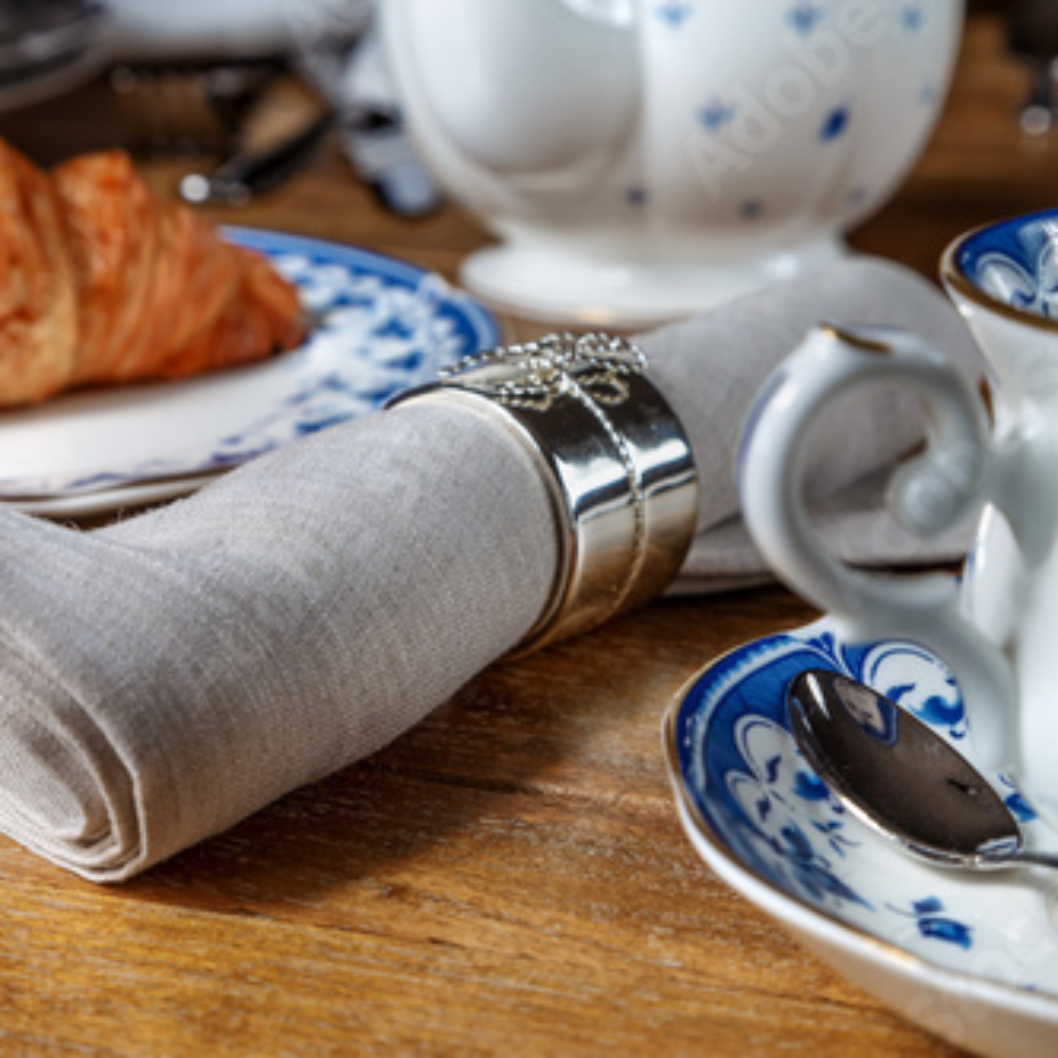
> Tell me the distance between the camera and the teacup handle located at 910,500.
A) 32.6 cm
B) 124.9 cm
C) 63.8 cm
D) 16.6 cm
A) 32.6 cm
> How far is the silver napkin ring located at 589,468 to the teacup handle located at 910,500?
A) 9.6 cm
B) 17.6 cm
A) 9.6 cm
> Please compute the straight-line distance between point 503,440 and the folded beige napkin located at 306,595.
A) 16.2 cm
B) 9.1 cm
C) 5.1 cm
C) 5.1 cm
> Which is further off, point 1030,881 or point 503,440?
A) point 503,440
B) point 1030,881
A) point 503,440
